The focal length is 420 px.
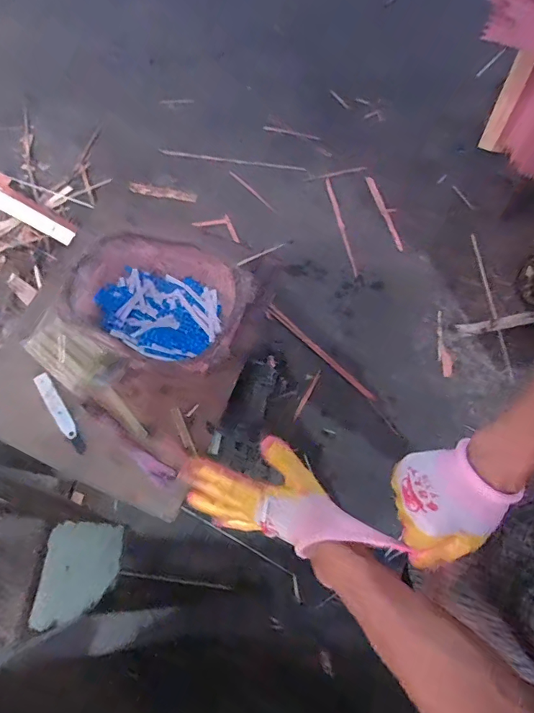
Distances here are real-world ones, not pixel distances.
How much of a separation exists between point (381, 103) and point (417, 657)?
100.67 inches

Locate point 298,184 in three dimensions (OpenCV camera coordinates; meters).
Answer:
(0.145, -0.798, 1.941)

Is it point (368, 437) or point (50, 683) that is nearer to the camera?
point (50, 683)

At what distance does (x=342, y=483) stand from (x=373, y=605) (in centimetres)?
101.2

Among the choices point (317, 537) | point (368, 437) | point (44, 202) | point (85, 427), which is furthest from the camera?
point (44, 202)

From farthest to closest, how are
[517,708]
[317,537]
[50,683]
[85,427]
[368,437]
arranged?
1. [368,437]
2. [50,683]
3. [85,427]
4. [317,537]
5. [517,708]

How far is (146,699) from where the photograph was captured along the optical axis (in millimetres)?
1132

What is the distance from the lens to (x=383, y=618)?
413 mm

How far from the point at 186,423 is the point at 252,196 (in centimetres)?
151.0

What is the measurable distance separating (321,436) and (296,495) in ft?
3.358

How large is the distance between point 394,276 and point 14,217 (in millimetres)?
1669

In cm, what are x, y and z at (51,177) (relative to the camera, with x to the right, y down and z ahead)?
(-101.4, -84.2, 197.4)

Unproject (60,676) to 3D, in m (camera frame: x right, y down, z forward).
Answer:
(-0.533, 0.827, 1.084)

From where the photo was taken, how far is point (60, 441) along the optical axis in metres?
0.699

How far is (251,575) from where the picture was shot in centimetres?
136.8

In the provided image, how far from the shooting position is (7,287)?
5.472ft

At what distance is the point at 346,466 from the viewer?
4.742 ft

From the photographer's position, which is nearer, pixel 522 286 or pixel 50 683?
pixel 50 683

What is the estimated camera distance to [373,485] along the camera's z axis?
55.85 inches

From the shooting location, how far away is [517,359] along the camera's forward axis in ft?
5.648

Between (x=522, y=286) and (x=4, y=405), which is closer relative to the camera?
(x=4, y=405)

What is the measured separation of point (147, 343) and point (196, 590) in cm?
93.2

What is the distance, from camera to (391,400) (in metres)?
1.619
